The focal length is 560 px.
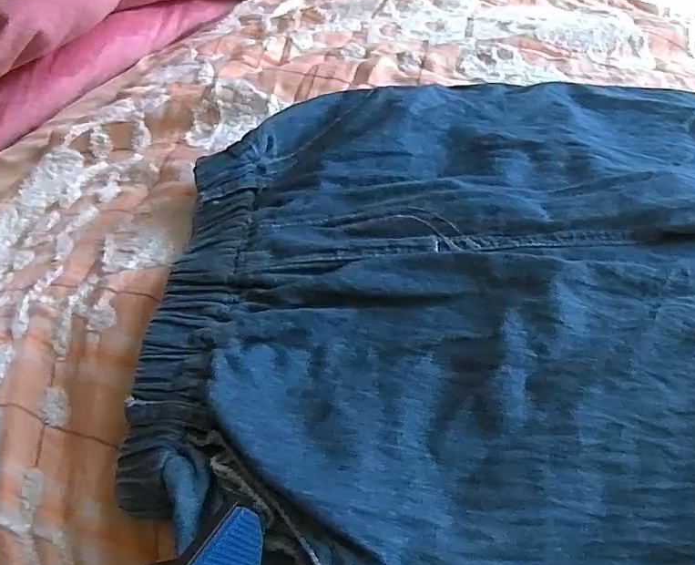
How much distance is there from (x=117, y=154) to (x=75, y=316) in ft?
0.567

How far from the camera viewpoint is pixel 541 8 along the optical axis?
1.874 feet

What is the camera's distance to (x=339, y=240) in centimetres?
25.7

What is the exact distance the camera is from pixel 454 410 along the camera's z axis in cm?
20.2

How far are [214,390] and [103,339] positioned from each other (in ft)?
0.297

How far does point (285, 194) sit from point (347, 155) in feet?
0.131

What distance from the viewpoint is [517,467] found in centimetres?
18.5

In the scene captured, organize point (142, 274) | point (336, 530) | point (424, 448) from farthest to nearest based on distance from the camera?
1. point (142, 274)
2. point (424, 448)
3. point (336, 530)

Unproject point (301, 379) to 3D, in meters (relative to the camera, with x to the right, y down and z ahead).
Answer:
(-0.018, 0.037, 0.216)

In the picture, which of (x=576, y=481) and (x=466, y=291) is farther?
(x=466, y=291)

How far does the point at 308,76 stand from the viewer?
0.416 m

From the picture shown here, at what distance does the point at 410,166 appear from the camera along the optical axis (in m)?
0.296

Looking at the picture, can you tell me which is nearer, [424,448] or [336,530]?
[336,530]

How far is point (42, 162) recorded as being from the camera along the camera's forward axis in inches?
15.63

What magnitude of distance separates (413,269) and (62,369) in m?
0.177

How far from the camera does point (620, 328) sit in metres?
0.214

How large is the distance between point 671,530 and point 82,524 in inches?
9.28

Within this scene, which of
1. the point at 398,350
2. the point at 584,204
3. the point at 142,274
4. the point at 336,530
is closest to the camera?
the point at 336,530

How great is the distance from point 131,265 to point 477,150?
0.199m

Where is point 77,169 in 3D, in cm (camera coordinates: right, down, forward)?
(-21.1, -9.0, 39.2)

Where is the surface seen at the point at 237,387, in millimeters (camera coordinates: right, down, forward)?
(-42, 38, 205)

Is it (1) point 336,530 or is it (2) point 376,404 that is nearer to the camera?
(1) point 336,530

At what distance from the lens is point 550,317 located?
0.219 metres
